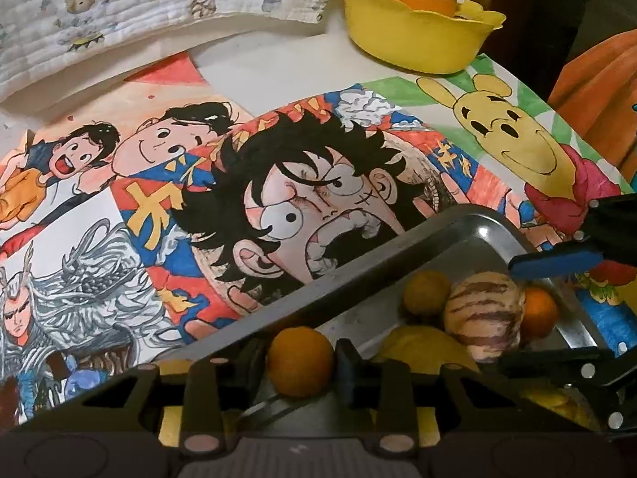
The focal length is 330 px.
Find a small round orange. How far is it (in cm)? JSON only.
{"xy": [300, 362], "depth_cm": 14.7}
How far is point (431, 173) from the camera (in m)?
0.25
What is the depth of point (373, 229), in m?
0.22
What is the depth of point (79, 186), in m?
0.24
